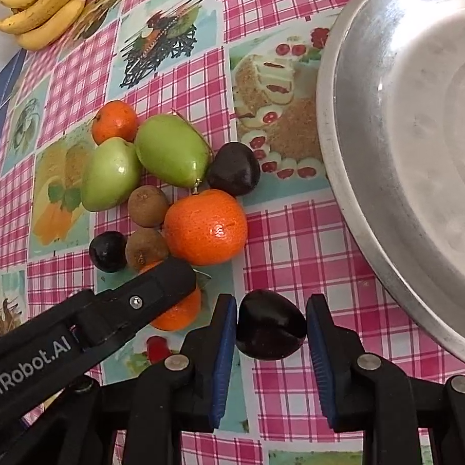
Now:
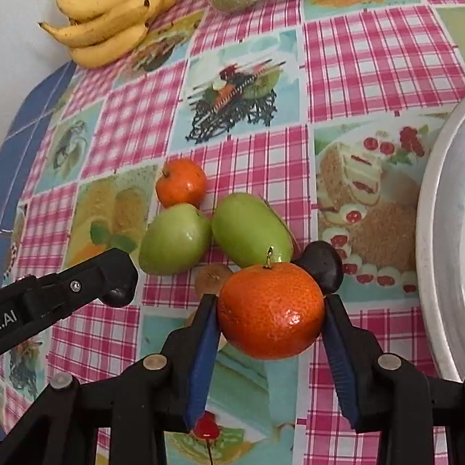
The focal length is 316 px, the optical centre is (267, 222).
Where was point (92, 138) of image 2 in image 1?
[44, 111]
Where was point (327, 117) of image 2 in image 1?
[241, 35]
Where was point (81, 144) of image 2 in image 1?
[35, 118]
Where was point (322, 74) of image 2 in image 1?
[237, 0]
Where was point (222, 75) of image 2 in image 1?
[149, 24]
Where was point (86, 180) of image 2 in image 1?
[41, 149]
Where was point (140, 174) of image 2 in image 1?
[84, 129]
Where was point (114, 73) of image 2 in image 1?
[58, 48]
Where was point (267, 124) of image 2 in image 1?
[188, 55]
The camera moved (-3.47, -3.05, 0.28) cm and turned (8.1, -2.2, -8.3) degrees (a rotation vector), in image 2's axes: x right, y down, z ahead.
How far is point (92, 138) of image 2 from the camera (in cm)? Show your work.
Match in image 1: (44, 111)
Lens distortion: too large to triangulate
Depth ≈ 31.9 cm
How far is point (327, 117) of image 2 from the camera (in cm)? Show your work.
Match in image 1: (241, 35)
Lens distortion: too large to triangulate
Depth ≈ 20.7 cm
